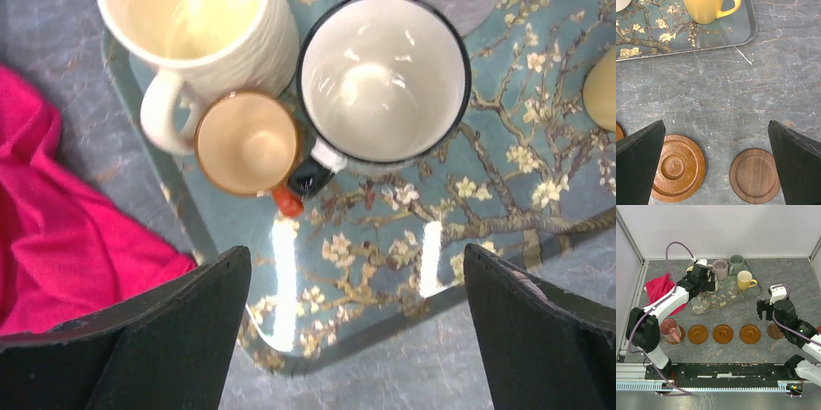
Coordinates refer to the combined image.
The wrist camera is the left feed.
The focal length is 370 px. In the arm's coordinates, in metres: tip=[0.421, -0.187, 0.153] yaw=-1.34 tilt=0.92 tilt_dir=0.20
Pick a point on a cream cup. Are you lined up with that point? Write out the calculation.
Cream cup: at (197, 34)
Where the gripper would land, going straight down: (350, 237)
Error right in the picture ~ -0.111 m
Error up in the picture ~ 0.148 m
Picture right, in the arm's axes = (cos(yaw), sin(yaw)) = (cos(-1.34), sin(-1.34)) = (0.229, -0.973)
Picture up, in the arm's axes = (-sin(yaw), cos(yaw)) = (0.973, 0.229)
Move = error right * picture right + error up * picture up = -0.111 * (0.229, -0.973) + 0.148 * (0.973, 0.229) = (0.119, 0.142) m
New position = tip + move = (0.421, -0.187) + (0.119, 0.142) = (0.540, -0.045) m
Length of the move = sqrt(0.119**2 + 0.142**2) = 0.185 m
Lined up (within 0.02 m)? 0.185 >= 0.02, so no
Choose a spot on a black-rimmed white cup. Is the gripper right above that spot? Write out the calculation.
Black-rimmed white cup: at (384, 81)
Where the gripper would land, going straight down: (350, 237)
Error right in the picture ~ 0.026 m
Error up in the picture ~ 0.117 m
Picture right, in the arm's axes = (cos(yaw), sin(yaw)) = (cos(-1.34), sin(-1.34)) = (0.229, -0.973)
Picture up, in the arm's axes = (-sin(yaw), cos(yaw)) = (0.973, 0.229)
Move = error right * picture right + error up * picture up = 0.026 * (0.229, -0.973) + 0.117 * (0.973, 0.229) = (0.120, 0.001) m
New position = tip + move = (0.421, -0.187) + (0.120, 0.001) = (0.541, -0.186) m
Length of the move = sqrt(0.120**2 + 0.001**2) = 0.120 m
Lined up (within 0.02 m)? 0.120 >= 0.02, so no
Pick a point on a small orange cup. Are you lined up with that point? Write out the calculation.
Small orange cup: at (246, 143)
Where the gripper would land, going straight down: (350, 237)
Error right in the picture ~ -0.074 m
Error up in the picture ~ 0.069 m
Picture right, in the arm's axes = (cos(yaw), sin(yaw)) = (cos(-1.34), sin(-1.34)) = (0.229, -0.973)
Picture up, in the arm's axes = (-sin(yaw), cos(yaw)) = (0.973, 0.229)
Move = error right * picture right + error up * picture up = -0.074 * (0.229, -0.973) + 0.069 * (0.973, 0.229) = (0.050, 0.088) m
New position = tip + move = (0.421, -0.187) + (0.050, 0.088) = (0.471, -0.099) m
Length of the move = sqrt(0.050**2 + 0.088**2) = 0.101 m
Lined up (within 0.02 m)? 0.101 >= 0.02, so no
